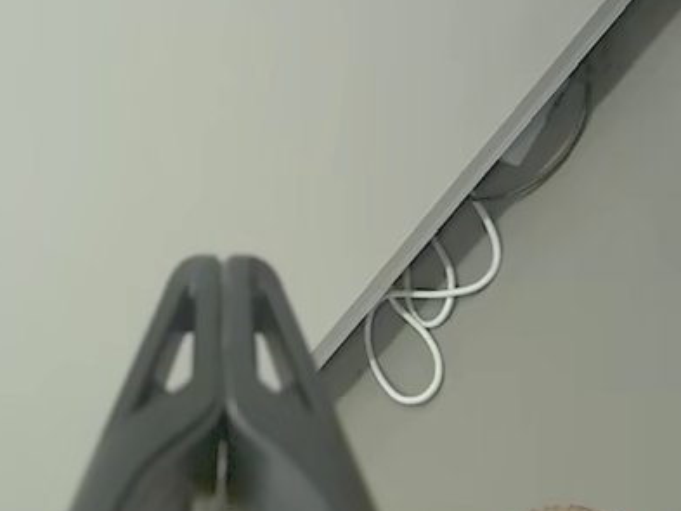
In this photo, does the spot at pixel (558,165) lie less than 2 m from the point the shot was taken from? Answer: Yes.
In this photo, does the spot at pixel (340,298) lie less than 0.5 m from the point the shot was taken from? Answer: No.
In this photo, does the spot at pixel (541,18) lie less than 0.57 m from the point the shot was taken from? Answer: No.
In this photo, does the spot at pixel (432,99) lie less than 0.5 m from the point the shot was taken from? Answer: No.
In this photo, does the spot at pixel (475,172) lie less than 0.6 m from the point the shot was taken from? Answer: No.
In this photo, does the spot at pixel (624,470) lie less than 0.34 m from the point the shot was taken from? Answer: No.
